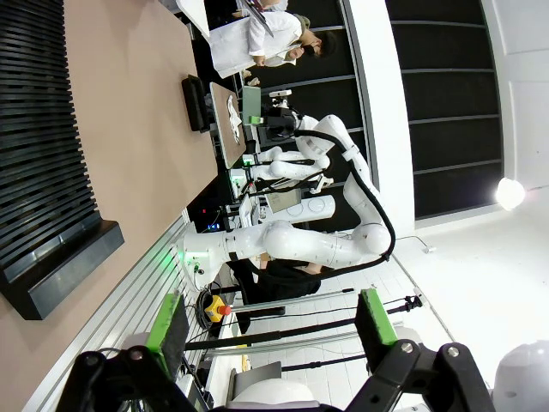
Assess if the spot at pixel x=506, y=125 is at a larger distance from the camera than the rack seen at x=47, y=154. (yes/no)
yes

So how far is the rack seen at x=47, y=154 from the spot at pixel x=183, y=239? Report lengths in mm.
802 mm

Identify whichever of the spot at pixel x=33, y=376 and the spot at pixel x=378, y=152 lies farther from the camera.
the spot at pixel x=378, y=152

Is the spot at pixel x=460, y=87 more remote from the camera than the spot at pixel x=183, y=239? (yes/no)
yes

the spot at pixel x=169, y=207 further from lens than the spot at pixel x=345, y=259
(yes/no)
no

